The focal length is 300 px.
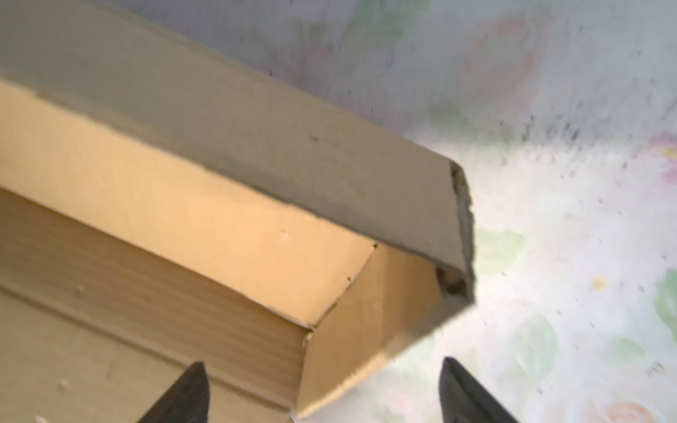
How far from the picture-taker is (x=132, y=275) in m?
0.191

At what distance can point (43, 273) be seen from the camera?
0.176 meters

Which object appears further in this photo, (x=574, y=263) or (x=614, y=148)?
(x=574, y=263)

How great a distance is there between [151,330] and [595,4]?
0.288 meters

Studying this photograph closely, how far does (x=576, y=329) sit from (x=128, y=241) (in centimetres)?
29.1

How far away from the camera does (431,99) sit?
0.165m

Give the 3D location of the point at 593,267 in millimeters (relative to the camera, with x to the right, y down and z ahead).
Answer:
(144, 29, 182)

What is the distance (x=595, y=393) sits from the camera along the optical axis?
206 mm

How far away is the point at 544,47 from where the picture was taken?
152 millimetres

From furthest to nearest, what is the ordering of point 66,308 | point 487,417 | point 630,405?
point 630,405
point 66,308
point 487,417

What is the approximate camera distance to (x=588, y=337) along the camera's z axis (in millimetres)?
195

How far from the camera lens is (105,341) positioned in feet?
0.575

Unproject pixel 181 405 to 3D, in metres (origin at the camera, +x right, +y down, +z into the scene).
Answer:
(-0.040, 0.046, 0.074)

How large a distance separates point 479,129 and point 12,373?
28.6cm

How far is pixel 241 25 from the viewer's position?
0.544 feet

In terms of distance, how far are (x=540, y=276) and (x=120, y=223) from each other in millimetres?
259

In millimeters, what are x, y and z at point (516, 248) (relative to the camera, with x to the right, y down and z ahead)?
(103, 20, 184)

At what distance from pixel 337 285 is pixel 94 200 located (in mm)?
154

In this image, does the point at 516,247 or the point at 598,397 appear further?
the point at 598,397

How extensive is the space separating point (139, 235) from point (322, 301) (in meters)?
0.125

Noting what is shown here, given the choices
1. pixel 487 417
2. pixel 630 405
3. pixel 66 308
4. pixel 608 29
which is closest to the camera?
pixel 487 417

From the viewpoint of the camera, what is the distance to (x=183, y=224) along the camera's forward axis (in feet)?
0.559

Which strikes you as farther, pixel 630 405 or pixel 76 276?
pixel 630 405
